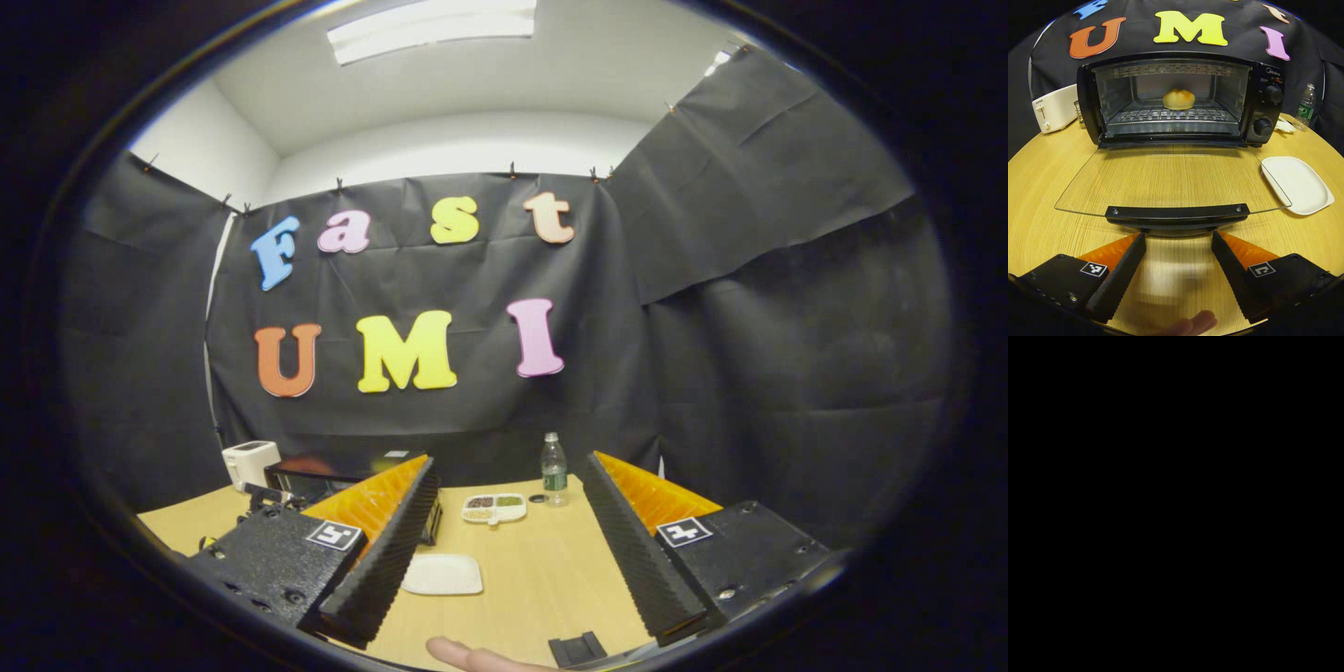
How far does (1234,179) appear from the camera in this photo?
0.199 metres

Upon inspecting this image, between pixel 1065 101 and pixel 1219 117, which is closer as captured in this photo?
pixel 1219 117

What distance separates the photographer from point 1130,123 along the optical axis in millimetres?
249

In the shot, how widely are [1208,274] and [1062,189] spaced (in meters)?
0.238

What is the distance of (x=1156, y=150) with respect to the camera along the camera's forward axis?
0.256 m

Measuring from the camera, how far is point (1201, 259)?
0.396 feet

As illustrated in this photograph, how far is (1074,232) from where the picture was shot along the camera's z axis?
0.134 meters

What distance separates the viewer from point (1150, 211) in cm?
12.5

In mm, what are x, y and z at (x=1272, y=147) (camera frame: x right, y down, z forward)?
(203, -51, 265)

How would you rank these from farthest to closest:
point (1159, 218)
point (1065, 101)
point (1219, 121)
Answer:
point (1065, 101) > point (1219, 121) > point (1159, 218)

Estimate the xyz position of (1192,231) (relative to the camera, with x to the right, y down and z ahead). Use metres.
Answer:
(0.015, 0.068, 0.128)

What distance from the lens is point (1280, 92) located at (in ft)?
0.507

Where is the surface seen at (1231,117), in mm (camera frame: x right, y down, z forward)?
(103, -109, 251)

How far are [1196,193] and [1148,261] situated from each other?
0.108 meters

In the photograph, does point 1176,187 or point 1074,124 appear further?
point 1074,124

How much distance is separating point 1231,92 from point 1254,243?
281mm

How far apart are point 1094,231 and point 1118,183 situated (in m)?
0.084

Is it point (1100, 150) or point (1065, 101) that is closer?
point (1100, 150)

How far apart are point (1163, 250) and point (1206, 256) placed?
0.146 ft

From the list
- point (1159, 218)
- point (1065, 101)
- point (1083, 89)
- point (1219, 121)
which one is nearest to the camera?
point (1159, 218)

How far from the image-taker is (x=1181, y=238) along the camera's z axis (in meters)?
0.140

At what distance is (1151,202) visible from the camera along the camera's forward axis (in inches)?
6.79

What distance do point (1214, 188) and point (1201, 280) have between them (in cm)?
12.9
